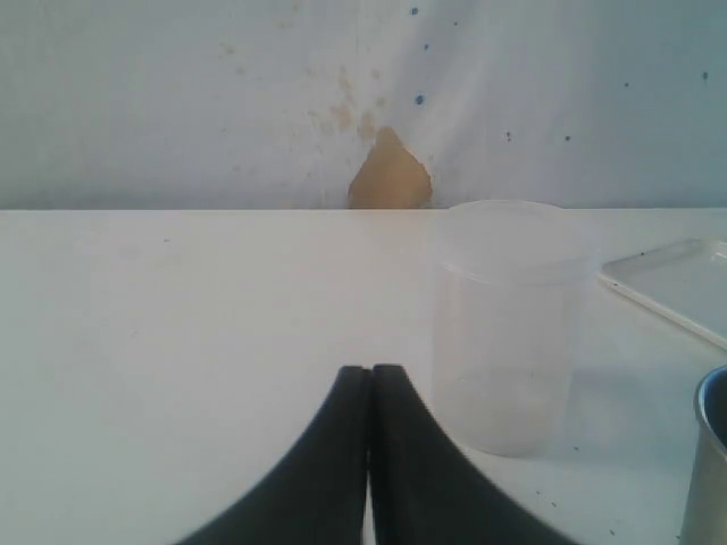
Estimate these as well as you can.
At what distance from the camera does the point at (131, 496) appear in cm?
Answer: 28.9
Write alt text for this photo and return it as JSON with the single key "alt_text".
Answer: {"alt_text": "A translucent container on a pale tabletop, with part of a dark-rimmed container at the right edge and a stained, speckled pale surface behind."}
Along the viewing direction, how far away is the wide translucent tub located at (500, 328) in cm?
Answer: 27.9
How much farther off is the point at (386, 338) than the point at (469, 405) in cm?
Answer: 10.3
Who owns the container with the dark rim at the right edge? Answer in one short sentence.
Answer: I can't tell from the photo who owns it.
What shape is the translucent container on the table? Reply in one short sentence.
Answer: It is roughly cylindrical.
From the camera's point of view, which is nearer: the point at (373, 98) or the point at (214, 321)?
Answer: point at (214, 321)
